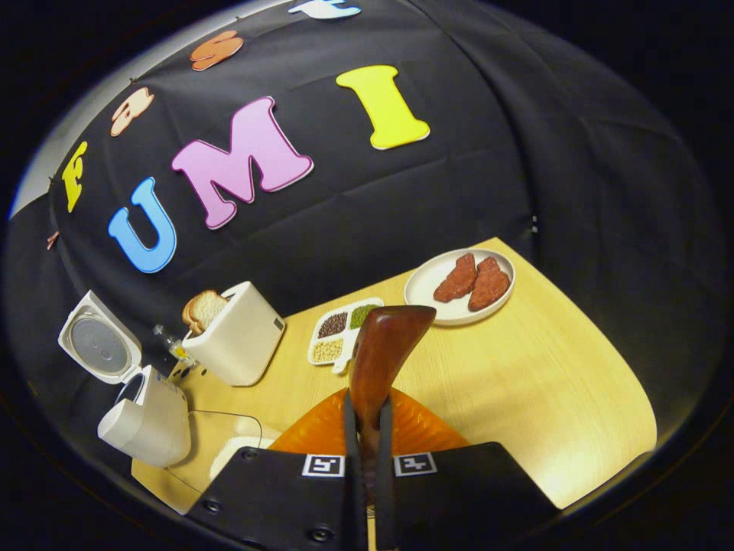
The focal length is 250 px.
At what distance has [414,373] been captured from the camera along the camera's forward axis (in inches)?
11.89

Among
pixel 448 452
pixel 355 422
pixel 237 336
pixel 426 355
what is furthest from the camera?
pixel 237 336

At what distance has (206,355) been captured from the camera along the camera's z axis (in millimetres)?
377

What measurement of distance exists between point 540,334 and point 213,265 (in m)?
0.796

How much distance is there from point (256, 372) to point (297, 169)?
53.3 cm

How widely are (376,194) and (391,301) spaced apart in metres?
0.304

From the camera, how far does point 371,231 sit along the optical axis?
62.6cm

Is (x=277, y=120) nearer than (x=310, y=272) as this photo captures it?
Yes

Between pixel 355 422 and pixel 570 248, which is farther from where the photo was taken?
pixel 570 248

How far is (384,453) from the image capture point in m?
0.068

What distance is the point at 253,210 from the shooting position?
0.574 meters

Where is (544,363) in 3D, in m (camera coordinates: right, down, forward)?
(0.209, 0.115, 0.214)

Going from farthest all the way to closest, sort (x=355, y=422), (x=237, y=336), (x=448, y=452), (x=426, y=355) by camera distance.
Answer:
(x=237, y=336), (x=426, y=355), (x=355, y=422), (x=448, y=452)

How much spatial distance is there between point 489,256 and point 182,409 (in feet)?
2.517

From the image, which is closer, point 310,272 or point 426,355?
point 426,355

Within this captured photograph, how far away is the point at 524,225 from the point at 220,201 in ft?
2.953

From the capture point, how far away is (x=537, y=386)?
0.195 m

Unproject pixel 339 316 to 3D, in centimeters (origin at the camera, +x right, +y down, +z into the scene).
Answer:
(-5.8, 9.6, 49.8)

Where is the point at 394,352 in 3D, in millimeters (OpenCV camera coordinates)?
(11, 37, 98)

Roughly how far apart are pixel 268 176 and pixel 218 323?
41.1cm

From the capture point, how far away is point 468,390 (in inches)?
9.48

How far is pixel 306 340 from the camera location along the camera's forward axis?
1.611ft

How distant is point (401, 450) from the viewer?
0.070 metres
